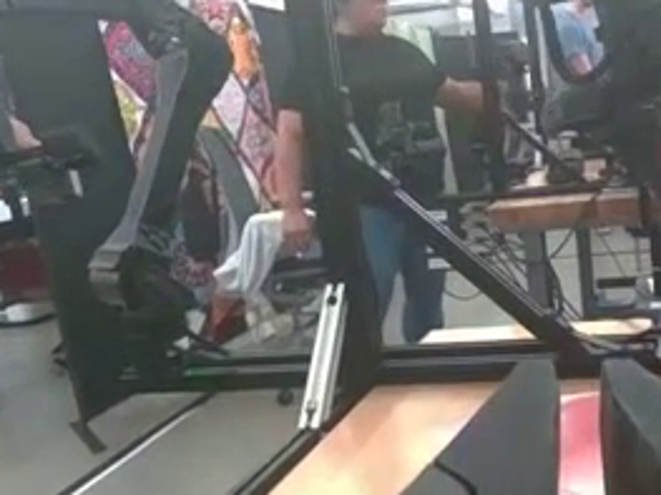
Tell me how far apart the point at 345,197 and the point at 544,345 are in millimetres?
241

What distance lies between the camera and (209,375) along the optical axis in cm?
92.8

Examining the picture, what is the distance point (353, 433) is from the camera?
2.381 feet

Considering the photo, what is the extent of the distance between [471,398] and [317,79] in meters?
0.328

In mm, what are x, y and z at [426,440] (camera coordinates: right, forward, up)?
(80, 671, -160)

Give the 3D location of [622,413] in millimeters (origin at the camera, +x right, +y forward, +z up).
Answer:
(33, 87, -19)

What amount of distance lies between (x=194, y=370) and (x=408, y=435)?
323 millimetres

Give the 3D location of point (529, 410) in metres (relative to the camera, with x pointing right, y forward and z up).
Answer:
(0.021, 0.085, -0.018)

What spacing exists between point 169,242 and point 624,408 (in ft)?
2.838

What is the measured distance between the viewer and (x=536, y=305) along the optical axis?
0.773 meters

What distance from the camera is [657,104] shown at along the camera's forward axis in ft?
1.843

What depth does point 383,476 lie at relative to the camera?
0.625 meters

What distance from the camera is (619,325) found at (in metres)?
0.842

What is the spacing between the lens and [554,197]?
1.978 m

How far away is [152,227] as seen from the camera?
35.82 inches

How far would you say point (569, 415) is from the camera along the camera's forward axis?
0.539 meters
